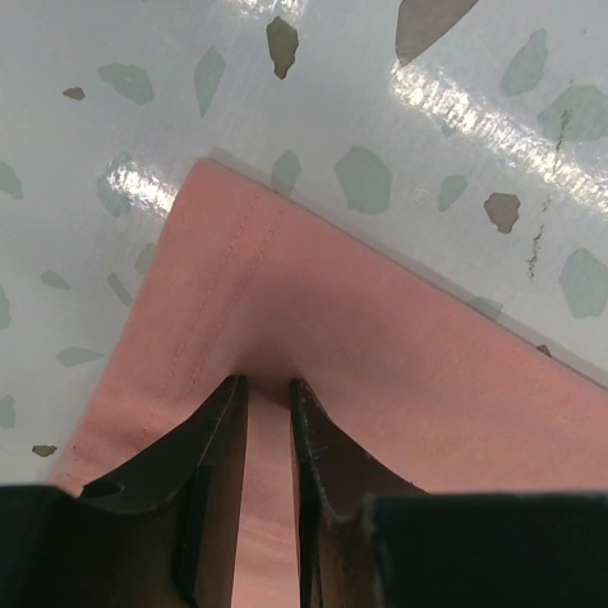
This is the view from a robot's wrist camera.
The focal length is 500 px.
I need to line up with the pink cloth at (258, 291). How far sideways? Report lengths in millimeters. Use signs: + is left.
Answer: +2
How far does the arm still need to advance before the fingertips are even with the pink cloth? Report lengths in millimeters.
Answer: 16
